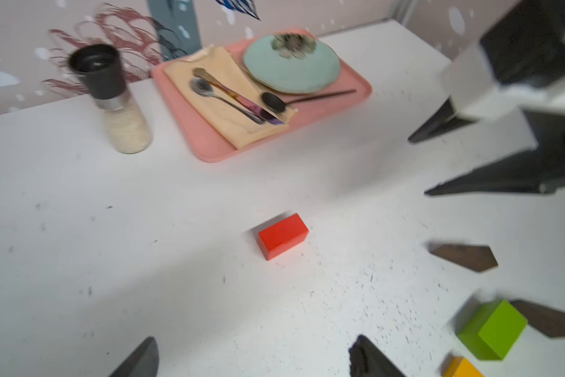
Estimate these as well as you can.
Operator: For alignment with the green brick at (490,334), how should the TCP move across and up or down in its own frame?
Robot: Right: 25.1 cm / down: 13.8 cm
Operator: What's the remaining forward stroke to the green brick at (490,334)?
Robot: Approximately 10.9 cm
